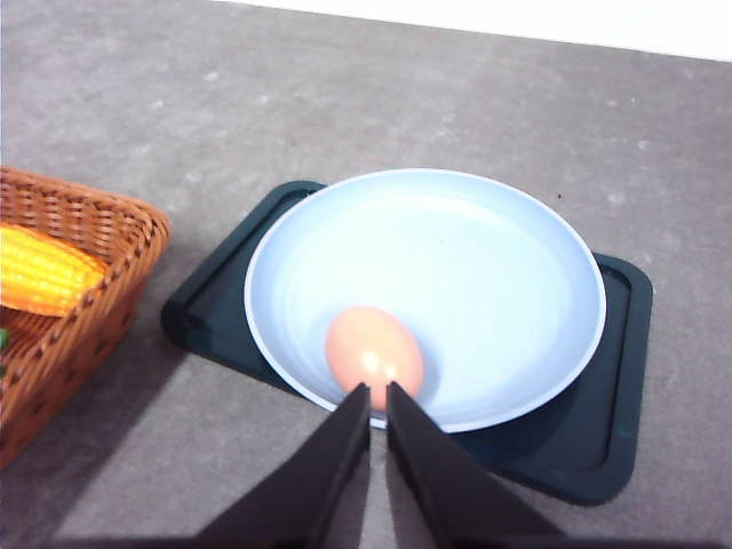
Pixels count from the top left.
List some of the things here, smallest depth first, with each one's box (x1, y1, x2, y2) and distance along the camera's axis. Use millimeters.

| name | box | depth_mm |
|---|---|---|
| brown wicker basket | [0, 167, 169, 468] | 221 |
| pink egg | [326, 307, 424, 411] | 241 |
| black tray | [161, 181, 652, 506] | 247 |
| yellow corn | [0, 223, 106, 317] | 278 |
| light blue plate | [245, 169, 605, 432] | 305 |

